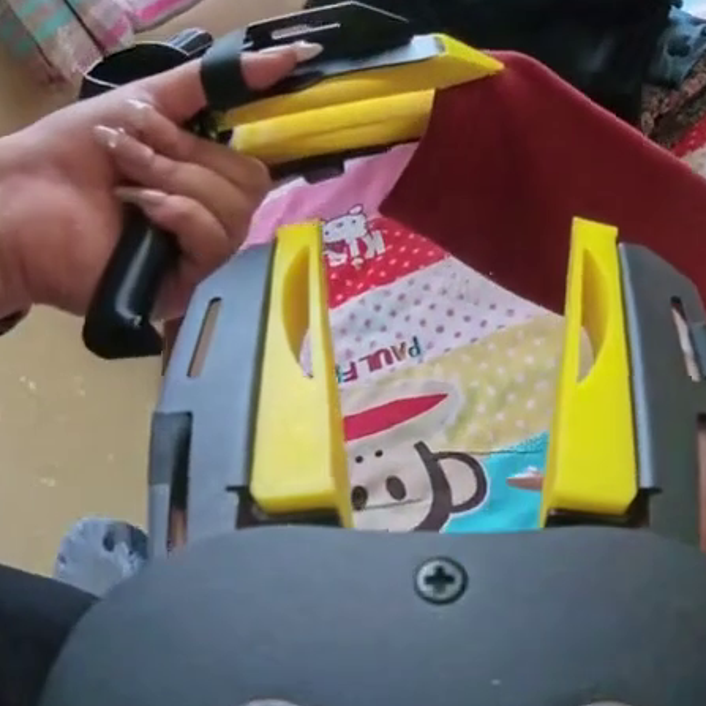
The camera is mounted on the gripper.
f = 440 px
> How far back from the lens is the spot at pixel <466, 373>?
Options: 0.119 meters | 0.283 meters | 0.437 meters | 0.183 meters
0.437 meters
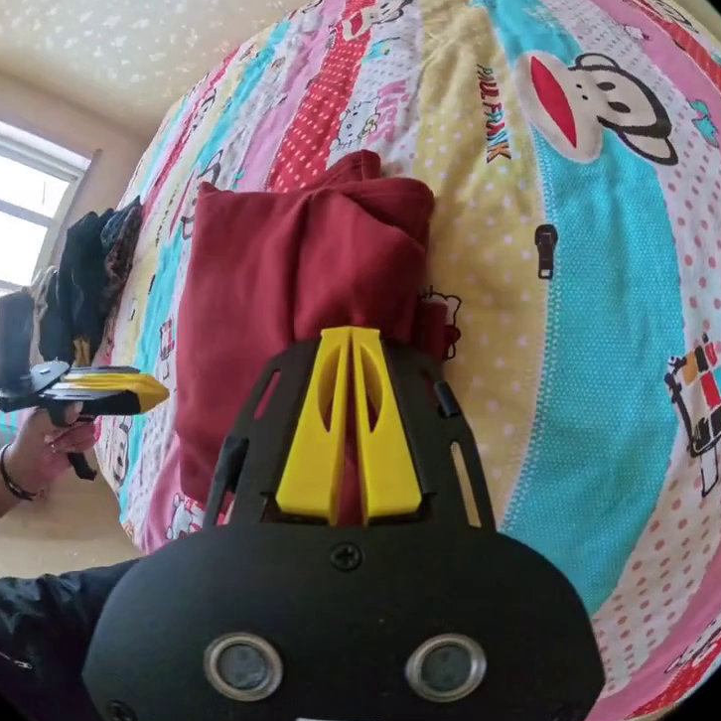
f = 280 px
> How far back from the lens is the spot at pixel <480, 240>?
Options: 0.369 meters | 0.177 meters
0.177 meters
